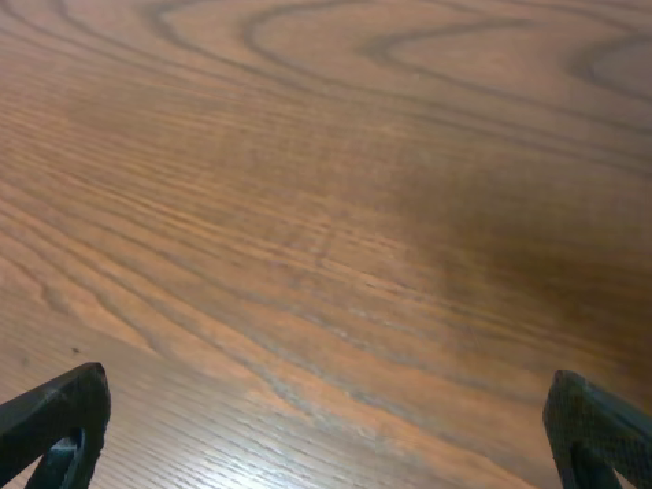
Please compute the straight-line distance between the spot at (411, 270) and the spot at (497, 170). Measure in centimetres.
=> roughly 8.1 centimetres
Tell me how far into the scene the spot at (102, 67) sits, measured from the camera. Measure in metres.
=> The spot at (102, 67) sits about 0.364 metres away.
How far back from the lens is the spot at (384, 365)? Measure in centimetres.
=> That's 24.4 centimetres.
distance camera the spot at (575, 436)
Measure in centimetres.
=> 8.3 centimetres from the camera.
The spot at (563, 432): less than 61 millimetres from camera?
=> No
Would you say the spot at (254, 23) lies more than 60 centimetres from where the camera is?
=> No
